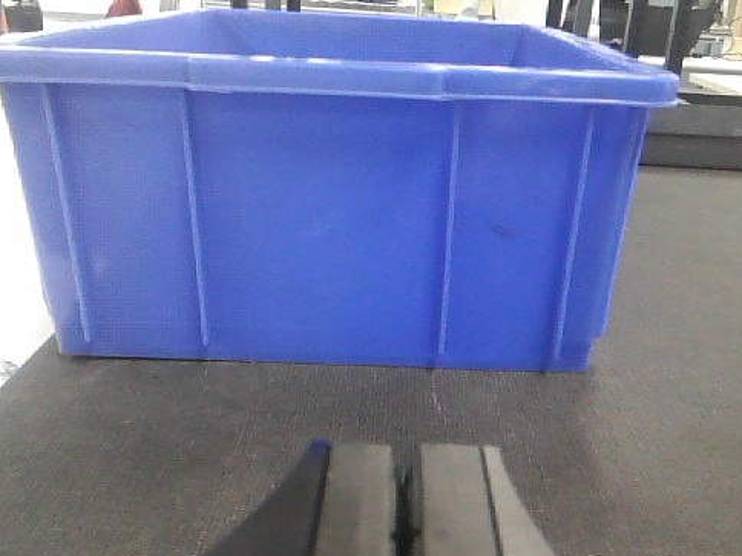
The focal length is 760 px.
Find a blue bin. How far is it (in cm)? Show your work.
Position in the image: (330, 184)
Opposite edges: (21, 178), (630, 198)
Apparent size = sqrt((630 - 21)^2 + (198 - 178)^2) = 609 px
Real size: about 31.3 cm
Distance = focal length * real size / apparent size = 760 * 31.3 / 609 = 39.1 cm
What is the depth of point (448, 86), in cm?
36.0
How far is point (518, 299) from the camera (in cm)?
42.6
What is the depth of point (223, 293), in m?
0.41
